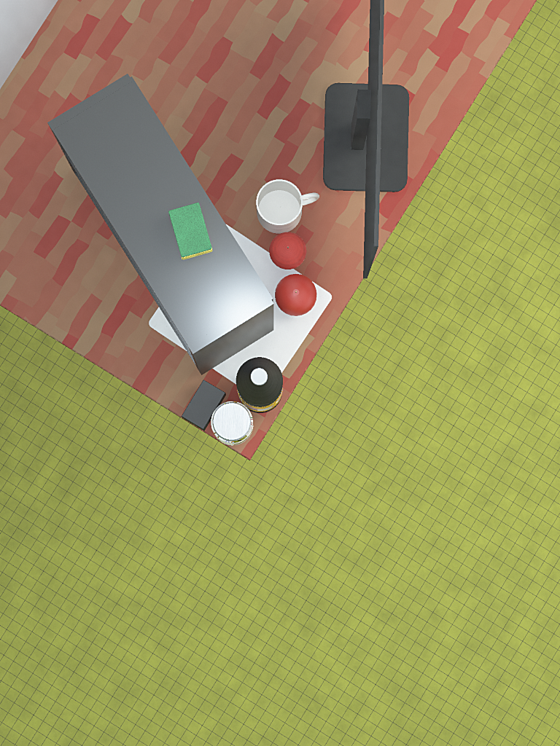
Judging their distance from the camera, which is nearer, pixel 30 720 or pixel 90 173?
pixel 90 173

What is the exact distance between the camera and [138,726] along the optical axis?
4474 millimetres

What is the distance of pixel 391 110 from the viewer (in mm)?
3682

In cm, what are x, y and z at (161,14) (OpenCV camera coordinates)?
(-24.1, -73.0, 371.0)

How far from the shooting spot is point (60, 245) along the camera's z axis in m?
3.663

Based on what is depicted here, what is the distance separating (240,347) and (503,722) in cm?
141.7

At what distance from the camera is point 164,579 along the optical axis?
450.9 cm

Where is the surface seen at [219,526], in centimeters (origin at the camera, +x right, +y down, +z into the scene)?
(-15.1, 38.1, 452.3)

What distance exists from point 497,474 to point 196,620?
83.0 cm

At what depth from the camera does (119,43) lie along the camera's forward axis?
370.4 cm

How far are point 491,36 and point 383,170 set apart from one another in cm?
35.8

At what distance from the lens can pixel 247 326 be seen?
3331 millimetres

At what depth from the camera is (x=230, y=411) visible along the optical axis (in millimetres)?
3527

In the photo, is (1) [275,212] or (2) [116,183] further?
(1) [275,212]

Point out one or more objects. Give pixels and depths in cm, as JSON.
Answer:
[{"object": "sponge", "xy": [190, 231], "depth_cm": 323.1}, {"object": "mug", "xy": [281, 205], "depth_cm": 366.9}]

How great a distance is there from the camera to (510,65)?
463.9 centimetres

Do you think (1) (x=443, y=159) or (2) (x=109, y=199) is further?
(1) (x=443, y=159)

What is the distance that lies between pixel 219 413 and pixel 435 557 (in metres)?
1.174
